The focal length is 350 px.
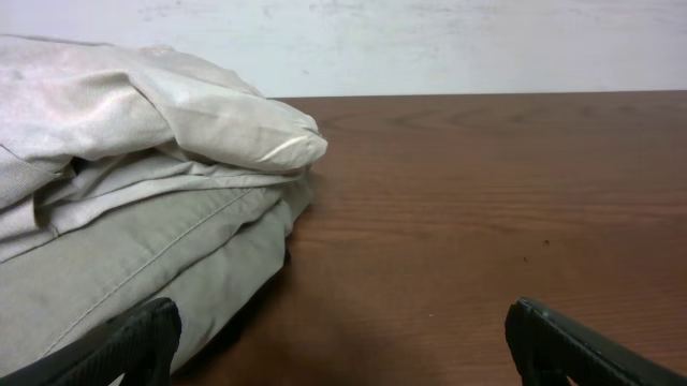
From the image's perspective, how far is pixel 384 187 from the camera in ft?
1.327

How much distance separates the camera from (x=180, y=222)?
191 millimetres

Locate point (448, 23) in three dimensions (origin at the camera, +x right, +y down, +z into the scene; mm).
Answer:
(166, -276, 562)

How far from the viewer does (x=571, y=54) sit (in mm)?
622

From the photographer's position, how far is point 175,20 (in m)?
0.507

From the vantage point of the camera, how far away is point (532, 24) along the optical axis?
0.580m

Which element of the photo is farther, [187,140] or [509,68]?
[509,68]

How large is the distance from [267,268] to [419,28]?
0.495 meters

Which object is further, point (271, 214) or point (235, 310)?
point (271, 214)

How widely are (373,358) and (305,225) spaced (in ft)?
0.480

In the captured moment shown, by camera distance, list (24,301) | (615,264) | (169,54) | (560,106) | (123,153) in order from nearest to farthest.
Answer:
1. (24,301)
2. (123,153)
3. (169,54)
4. (615,264)
5. (560,106)

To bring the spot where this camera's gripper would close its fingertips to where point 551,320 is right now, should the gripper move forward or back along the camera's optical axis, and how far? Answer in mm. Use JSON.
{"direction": "back", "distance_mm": 17}

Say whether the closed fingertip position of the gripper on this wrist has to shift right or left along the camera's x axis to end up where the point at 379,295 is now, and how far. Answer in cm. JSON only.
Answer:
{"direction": "right", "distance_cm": 2.9}

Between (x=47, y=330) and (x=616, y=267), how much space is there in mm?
416

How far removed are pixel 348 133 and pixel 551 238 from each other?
0.940ft

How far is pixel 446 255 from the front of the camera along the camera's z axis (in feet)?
1.065

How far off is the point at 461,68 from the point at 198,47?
1.434 ft

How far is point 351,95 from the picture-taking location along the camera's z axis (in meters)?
0.614

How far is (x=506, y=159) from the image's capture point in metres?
0.464

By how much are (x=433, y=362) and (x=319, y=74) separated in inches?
18.84

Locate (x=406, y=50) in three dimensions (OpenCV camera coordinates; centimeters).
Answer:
(10.1, -23.8, 58.0)

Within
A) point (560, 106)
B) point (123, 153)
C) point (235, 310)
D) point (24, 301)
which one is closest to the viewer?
point (24, 301)

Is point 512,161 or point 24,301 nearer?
point 24,301

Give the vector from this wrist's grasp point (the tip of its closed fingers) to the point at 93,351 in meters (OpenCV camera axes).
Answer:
(-0.046, -0.004, -0.031)

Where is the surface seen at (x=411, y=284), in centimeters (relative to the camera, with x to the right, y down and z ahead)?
(5.6, 7.8, 29.7)

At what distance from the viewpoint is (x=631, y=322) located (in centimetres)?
27.5

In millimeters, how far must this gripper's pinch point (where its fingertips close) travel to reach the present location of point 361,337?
179
